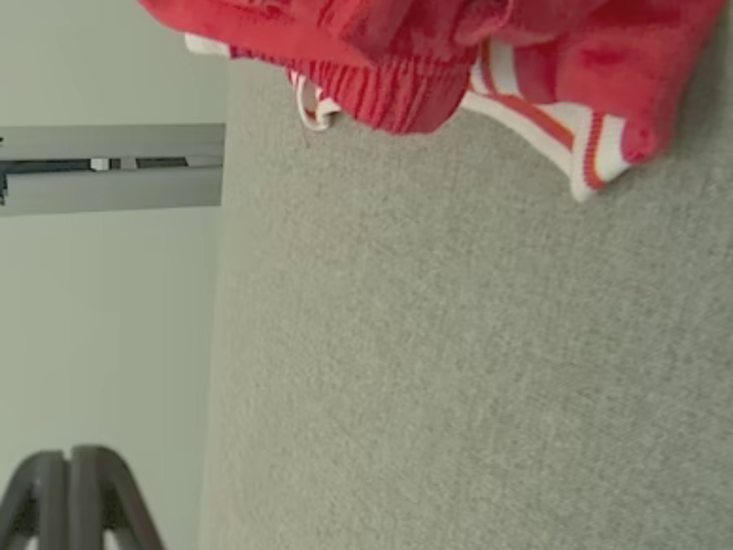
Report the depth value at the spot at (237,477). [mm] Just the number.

471

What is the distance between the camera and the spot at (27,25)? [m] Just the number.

0.781

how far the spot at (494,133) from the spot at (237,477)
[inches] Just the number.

10.5

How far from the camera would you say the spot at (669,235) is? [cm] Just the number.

20.9

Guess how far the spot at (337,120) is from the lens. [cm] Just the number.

34.7

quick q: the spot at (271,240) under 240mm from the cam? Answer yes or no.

no

